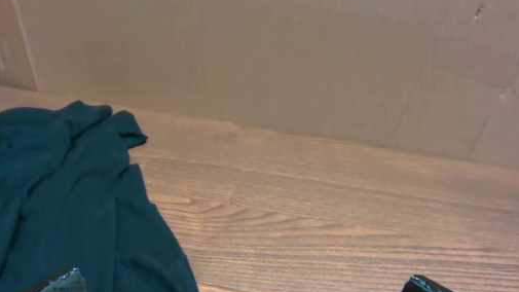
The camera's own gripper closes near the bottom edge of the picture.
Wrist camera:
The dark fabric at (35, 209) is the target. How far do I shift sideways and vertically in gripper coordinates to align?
left 20.9cm; down 10.9cm
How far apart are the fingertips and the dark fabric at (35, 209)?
31.4cm
